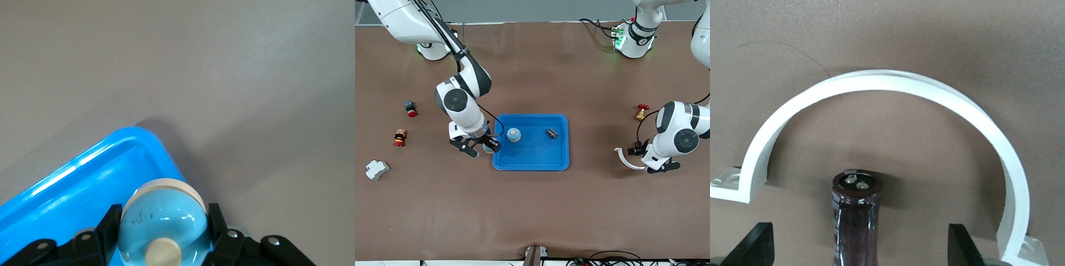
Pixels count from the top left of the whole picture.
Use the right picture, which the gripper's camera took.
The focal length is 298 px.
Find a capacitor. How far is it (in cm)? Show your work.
Pixel: (856, 225)
Edge pixels: (834, 226), (877, 226)
Span in pixels = 877 - 834 = 43 px
True span ≈ 2.5 cm
Distance = focal length * true span / span in pixels = 298 * 2.5 / 43 = 17.3 cm
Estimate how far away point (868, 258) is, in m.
0.175
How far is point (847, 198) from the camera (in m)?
0.158
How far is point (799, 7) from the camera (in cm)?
15.4
